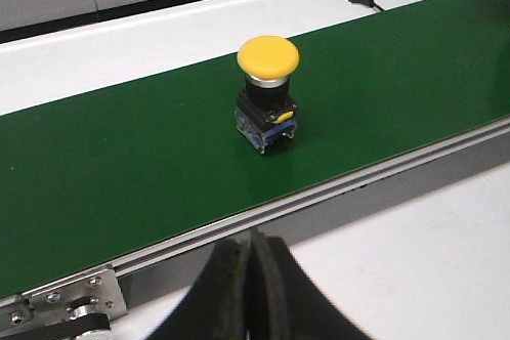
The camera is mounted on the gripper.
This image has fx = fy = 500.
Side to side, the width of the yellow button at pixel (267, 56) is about 36 mm.
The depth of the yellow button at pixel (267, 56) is 295 mm.
